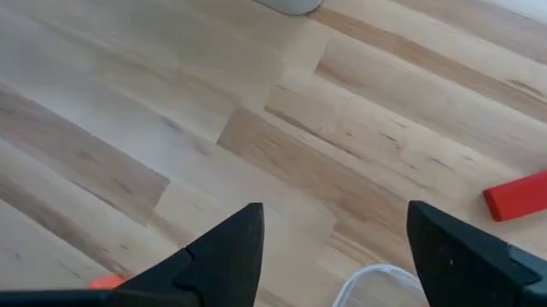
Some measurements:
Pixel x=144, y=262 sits 30 cm from the camera.
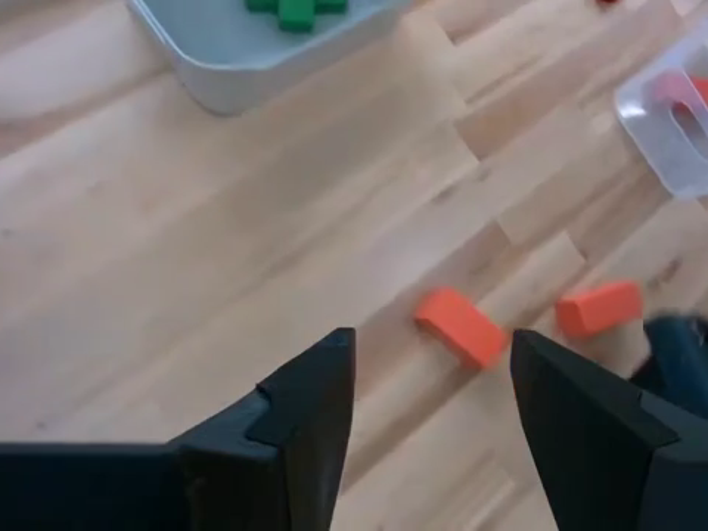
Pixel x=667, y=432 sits 6 cm from the camera.
